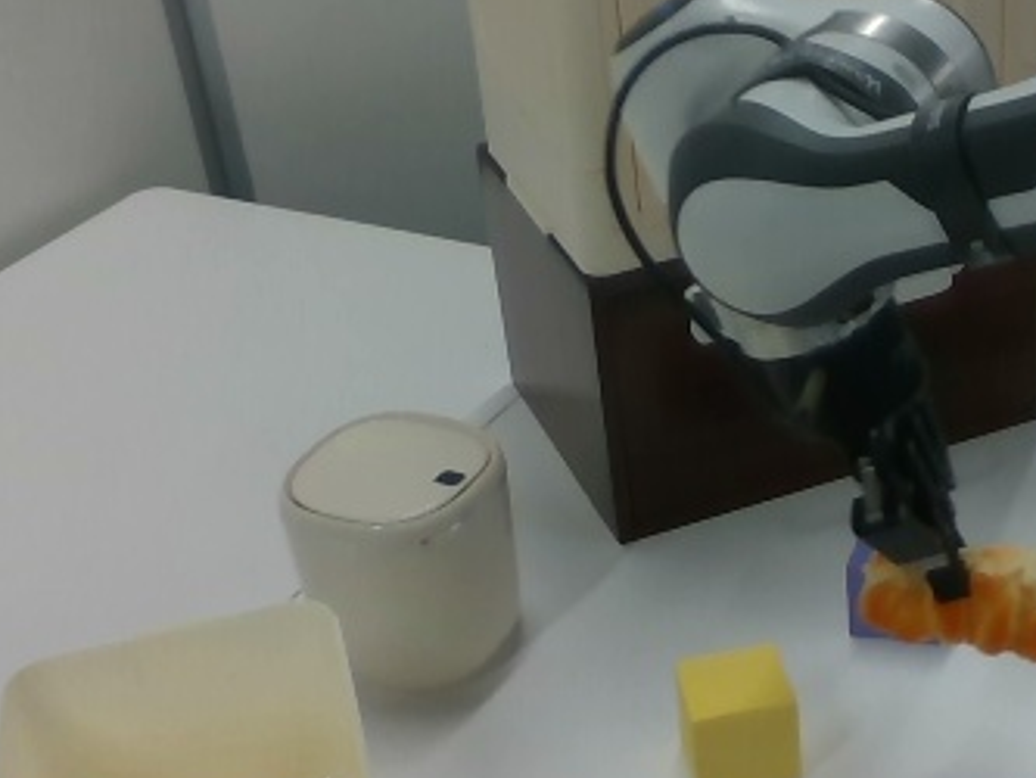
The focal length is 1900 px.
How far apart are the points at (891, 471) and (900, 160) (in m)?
0.259
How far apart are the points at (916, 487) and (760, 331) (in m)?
0.127
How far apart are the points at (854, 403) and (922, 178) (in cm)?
22.8
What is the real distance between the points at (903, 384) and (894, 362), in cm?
1.3
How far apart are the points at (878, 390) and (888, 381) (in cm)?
0.7
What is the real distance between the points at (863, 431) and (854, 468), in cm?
2.2
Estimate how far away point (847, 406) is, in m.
0.952
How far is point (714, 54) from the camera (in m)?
0.874
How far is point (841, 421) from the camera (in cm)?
95.7
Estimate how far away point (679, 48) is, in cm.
87.2
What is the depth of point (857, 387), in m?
0.948
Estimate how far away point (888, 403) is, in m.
0.954
